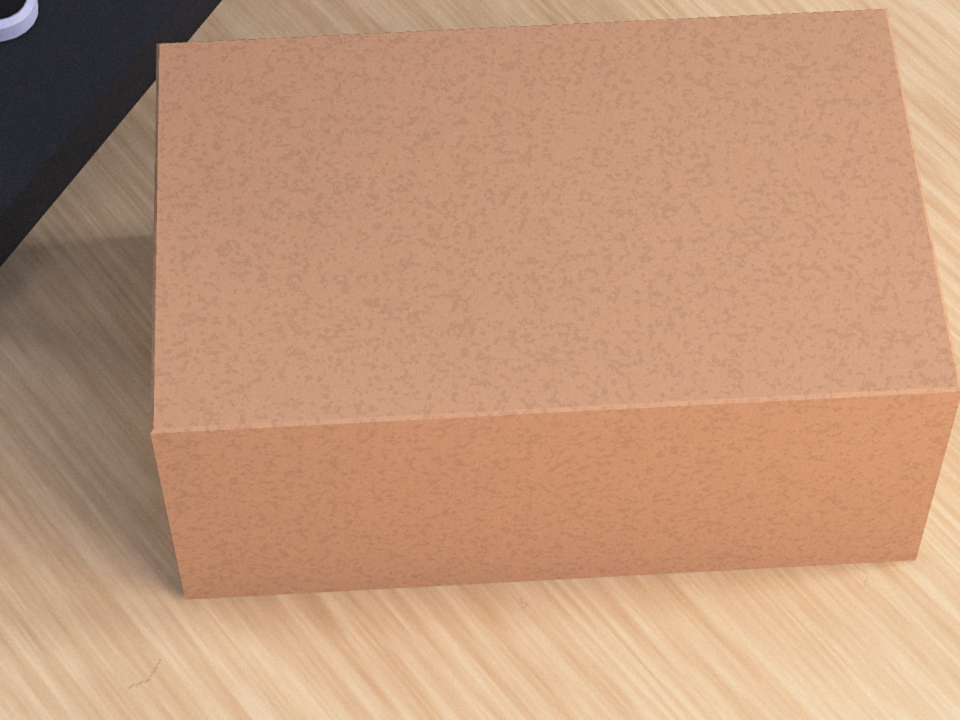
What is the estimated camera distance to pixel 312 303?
59.0 cm

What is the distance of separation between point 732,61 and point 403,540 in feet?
0.47

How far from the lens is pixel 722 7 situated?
0.74m

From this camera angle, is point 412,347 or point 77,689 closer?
point 412,347

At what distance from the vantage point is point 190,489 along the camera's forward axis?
0.59 m

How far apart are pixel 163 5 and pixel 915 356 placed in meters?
0.26

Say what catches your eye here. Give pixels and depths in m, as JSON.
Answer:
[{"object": "box", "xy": [543, 304], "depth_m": 0.589}]

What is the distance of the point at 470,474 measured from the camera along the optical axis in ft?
1.95

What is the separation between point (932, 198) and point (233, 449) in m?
0.23

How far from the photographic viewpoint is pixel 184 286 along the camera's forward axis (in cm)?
59.2

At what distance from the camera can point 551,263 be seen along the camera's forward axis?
596mm

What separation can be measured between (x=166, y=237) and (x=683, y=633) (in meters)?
0.16

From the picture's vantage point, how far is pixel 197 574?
0.62 meters

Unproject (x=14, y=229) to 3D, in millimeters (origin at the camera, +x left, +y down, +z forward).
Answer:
(125, -35, 691)

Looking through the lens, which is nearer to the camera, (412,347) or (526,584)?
(412,347)

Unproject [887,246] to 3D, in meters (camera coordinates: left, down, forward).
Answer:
(-0.095, -0.026, 0.598)

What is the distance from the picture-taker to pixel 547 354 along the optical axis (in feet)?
1.91
